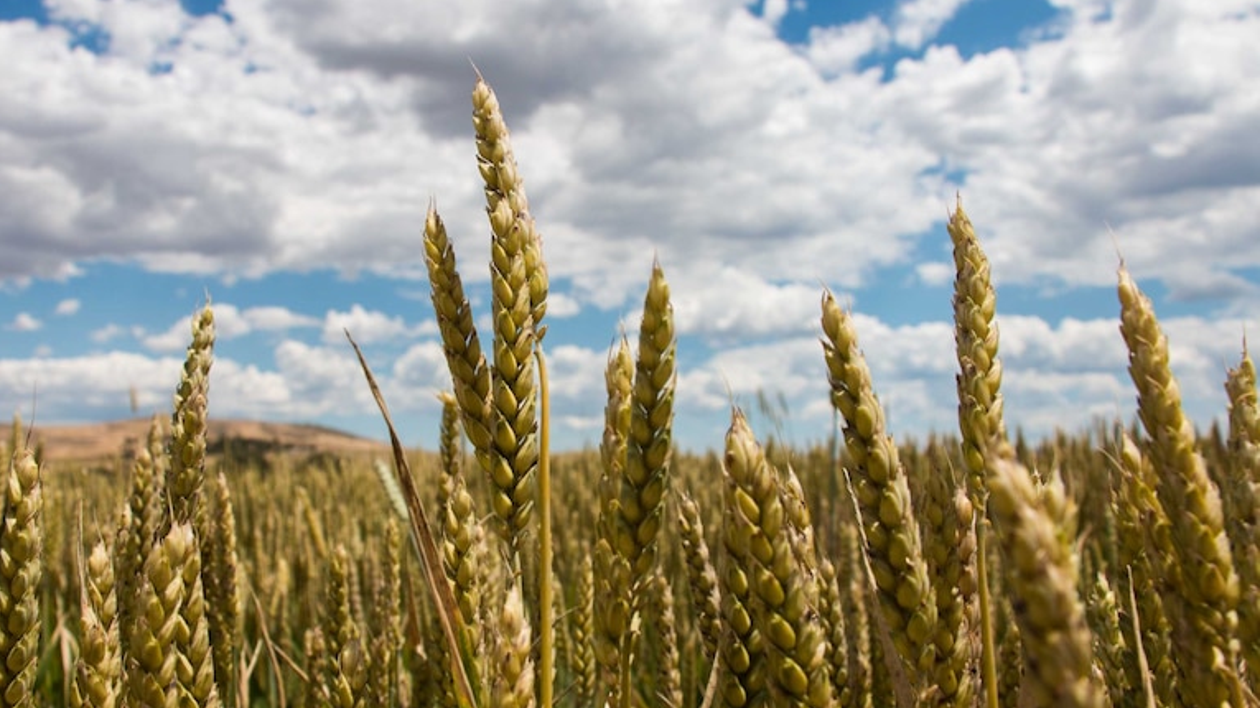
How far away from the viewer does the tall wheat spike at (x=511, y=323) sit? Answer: Roughly 243 mm.
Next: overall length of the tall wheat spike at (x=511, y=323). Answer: 100 mm end to end.
